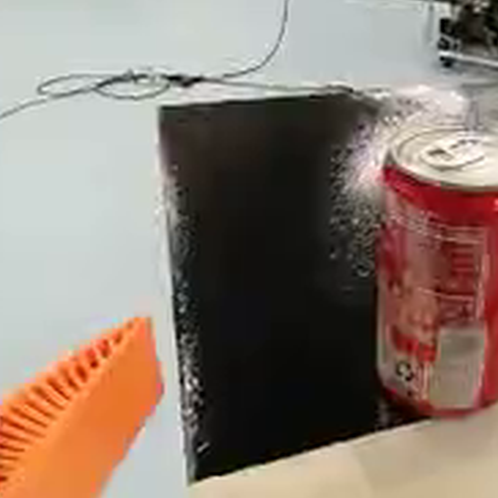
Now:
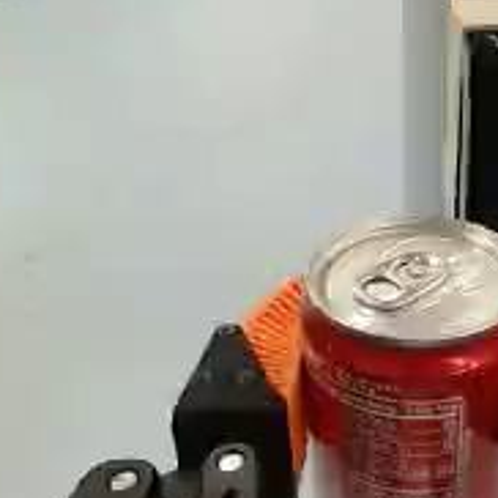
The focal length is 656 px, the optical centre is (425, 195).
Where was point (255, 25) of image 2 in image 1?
[36, 220]
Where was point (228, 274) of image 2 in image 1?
out of view
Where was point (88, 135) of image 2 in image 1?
out of view
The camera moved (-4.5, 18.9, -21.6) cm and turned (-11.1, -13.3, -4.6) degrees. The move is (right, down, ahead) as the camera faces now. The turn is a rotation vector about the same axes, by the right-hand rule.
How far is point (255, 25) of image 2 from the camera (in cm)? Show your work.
Match in image 1: (36, 220)
Lens distortion: small
With the camera's turn undone = (36, 220) rotated by (11.1, 13.3, 4.6) degrees = (220, 73)
Parallax in y = 73 - 25 = 48 px
Pixels from centre = 73 - 195 = -122 px
Depth = (focal length * move down - pixels from centre * move ahead) / parallax = (656 * 18.9 - (-122) * (-21.6)) / 48 = (12398.4 - 2635.2) / 48 = 9763.2 / 48 = 203.4 cm
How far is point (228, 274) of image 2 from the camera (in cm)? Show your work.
Match in image 1: out of view, so can't triangulate
Depth ~ 126.0 cm
